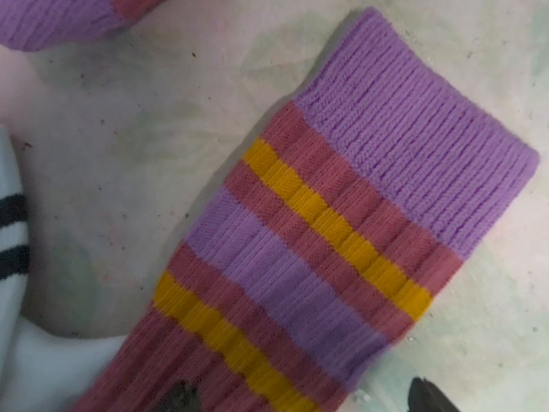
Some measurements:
**Question:** Range to the long mauve-purple knit sock at pixel (356, 210)?
[A] 74 mm
[B] 108 mm
[C] 156 mm
[D] 51 mm
**Answer:** B

**Question:** From this vantage point, how far off is the mauve sock at pixel (334, 246)?
[A] 33 mm
[B] 60 mm
[C] 109 mm
**Answer:** C

**Question:** Which one's further back, the point at (398, 163) or the point at (24, 134)?
[A] the point at (24, 134)
[B] the point at (398, 163)
**Answer:** A

**Question:** How far back from the lens is the point at (520, 78)?
[A] 103 mm
[B] 170 mm
**Answer:** A

